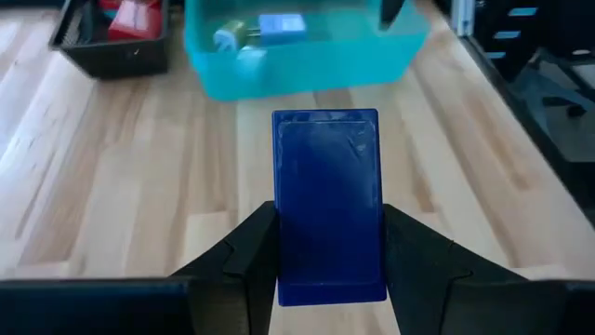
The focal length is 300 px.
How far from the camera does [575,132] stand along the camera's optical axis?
1.668m

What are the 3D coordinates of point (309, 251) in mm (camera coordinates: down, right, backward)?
(25, 3, -95)

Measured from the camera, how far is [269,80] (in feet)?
1.067

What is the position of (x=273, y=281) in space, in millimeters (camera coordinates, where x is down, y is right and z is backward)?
(34, -8, -93)

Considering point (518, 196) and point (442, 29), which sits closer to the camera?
point (518, 196)

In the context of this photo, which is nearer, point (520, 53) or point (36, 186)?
point (36, 186)

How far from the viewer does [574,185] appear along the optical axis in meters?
0.294

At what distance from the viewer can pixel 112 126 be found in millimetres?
315

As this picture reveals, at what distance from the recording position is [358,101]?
0.349 meters

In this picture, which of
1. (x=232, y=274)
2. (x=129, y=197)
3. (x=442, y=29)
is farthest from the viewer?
(x=442, y=29)

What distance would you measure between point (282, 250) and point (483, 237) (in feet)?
0.782

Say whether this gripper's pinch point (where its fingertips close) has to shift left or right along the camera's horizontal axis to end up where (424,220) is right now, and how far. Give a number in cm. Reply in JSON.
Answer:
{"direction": "right", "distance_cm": 10.2}

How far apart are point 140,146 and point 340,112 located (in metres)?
0.268

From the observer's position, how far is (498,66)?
24.67 inches

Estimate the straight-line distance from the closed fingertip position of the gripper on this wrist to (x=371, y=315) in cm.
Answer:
15.1

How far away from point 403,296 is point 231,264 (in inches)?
1.95

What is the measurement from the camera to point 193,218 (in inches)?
10.26

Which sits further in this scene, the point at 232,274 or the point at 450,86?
the point at 450,86

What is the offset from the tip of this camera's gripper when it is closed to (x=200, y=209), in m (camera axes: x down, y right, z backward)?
(0.016, -0.097, -0.156)

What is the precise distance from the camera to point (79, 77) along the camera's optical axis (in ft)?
1.163

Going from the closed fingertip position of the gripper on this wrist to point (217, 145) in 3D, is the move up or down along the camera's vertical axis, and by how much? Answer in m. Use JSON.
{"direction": "up", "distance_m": 0.044}

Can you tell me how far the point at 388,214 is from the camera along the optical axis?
9.6 cm

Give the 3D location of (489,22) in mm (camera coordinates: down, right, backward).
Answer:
(-268, 345, -540)

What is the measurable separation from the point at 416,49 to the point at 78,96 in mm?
385

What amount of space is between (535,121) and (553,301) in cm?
39.3

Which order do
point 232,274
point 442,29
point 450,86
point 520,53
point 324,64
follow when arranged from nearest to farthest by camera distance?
point 232,274 → point 324,64 → point 450,86 → point 442,29 → point 520,53

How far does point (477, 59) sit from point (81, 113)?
1.628 ft
